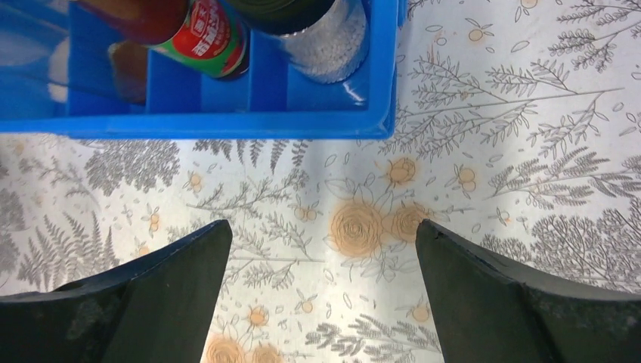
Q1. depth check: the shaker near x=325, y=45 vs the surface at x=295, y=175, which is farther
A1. the surface at x=295, y=175

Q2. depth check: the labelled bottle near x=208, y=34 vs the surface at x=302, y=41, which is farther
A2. the labelled bottle near x=208, y=34

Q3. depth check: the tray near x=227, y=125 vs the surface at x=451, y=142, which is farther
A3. the surface at x=451, y=142

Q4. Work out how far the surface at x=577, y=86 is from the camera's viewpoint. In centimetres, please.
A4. ~20.8 centimetres

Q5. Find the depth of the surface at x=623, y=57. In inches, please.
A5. ~7.9 inches

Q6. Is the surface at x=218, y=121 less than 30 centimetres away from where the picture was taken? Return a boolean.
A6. true

